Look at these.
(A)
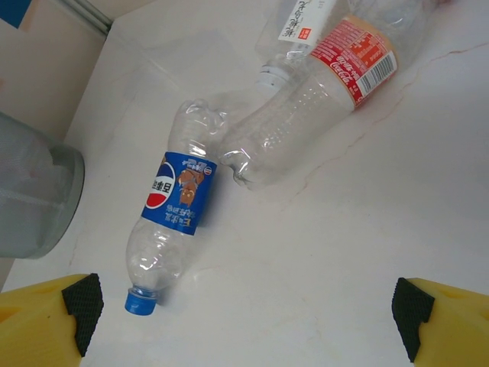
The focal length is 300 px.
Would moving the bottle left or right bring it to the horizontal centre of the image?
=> Right
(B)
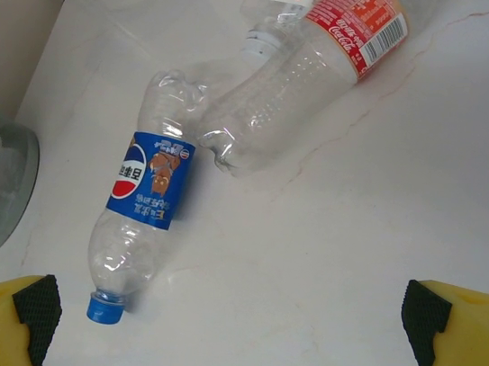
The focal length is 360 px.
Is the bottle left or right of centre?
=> Left
